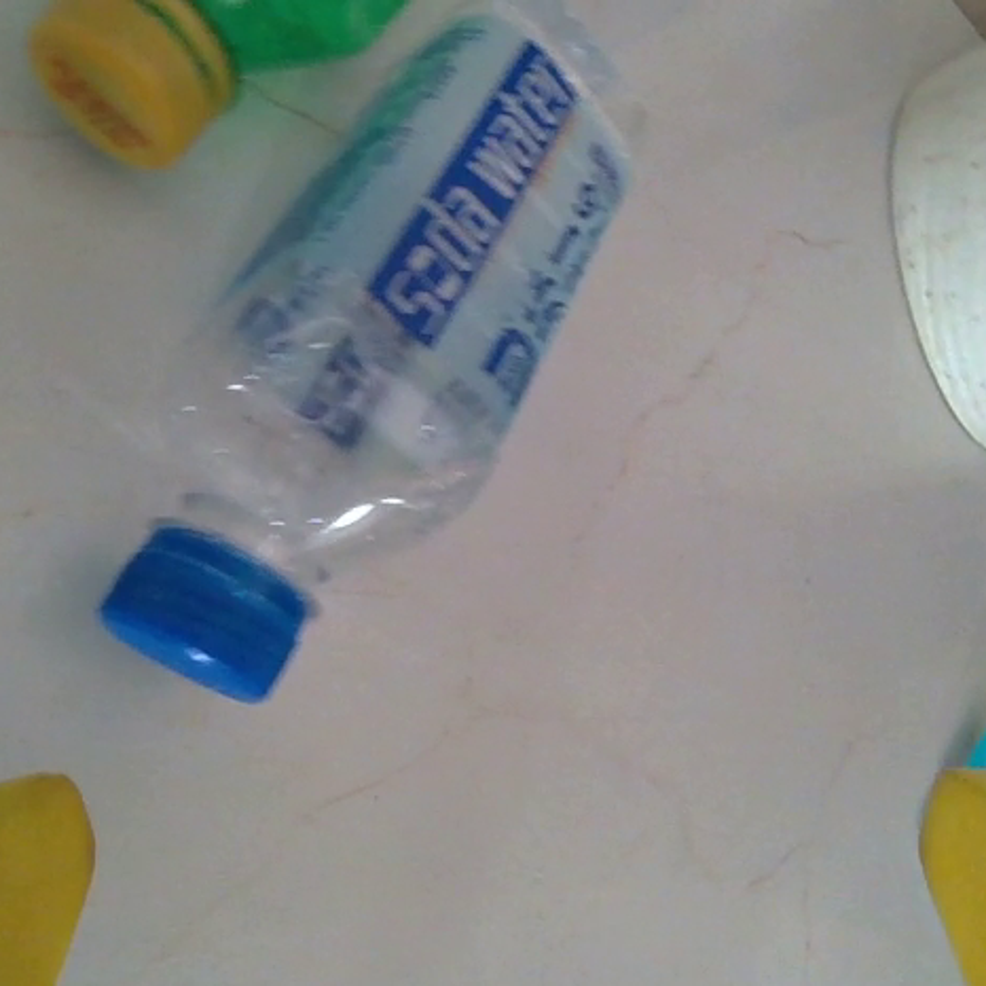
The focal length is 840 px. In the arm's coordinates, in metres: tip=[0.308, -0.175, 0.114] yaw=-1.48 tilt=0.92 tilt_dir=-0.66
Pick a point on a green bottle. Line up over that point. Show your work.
Green bottle: at (130, 75)
Going straight down, the gripper lands at: (183, 747)
Gap right in the picture ≈ -0.030 m
Gap up in the picture ≈ 0.113 m
Picture right, in the arm's axes = (cos(yaw), sin(yaw)) = (cos(-1.48), sin(-1.48)) = (0.091, -0.996)
Picture up, in the arm's axes = (-sin(yaw), cos(yaw)) = (0.996, 0.091)
Move = gap right × picture right + gap up × picture up = -0.030 × (0.091, -0.996) + 0.113 × (0.996, 0.091) = (0.110, 0.040) m
New position = tip + move = (0.308, -0.175) + (0.110, 0.040) = (0.418, -0.135) m
Distance to move = √(0.110² + 0.040²) = 0.117 m
Already lined up (within 0.02 m)? 0.117 ≥ 0.02, so no
